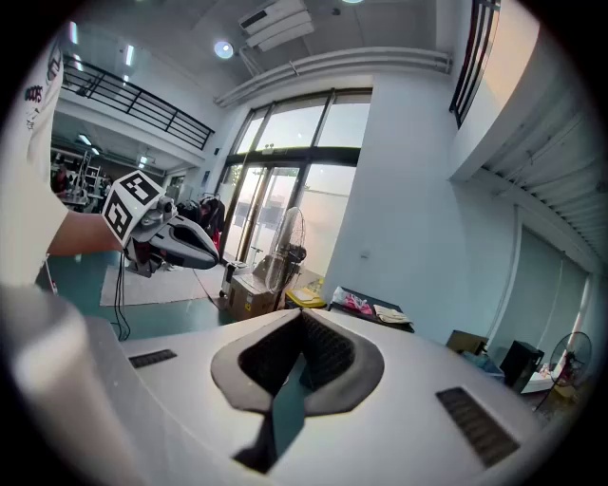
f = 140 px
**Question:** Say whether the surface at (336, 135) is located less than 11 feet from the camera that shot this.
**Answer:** Yes.

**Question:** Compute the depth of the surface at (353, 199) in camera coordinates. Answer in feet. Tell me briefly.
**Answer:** The camera is separated from the surface at (353, 199) by 5.5 feet.

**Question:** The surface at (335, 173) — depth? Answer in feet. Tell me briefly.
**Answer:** The distance between the lens and the surface at (335, 173) is 7.1 feet.

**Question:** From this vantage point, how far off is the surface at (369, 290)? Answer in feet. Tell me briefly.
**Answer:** Measured from the camera, the surface at (369, 290) is 5.0 feet away.

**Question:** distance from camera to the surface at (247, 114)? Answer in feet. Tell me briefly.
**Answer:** Relative to the camera, the surface at (247, 114) sits at a depth of 10.7 feet.

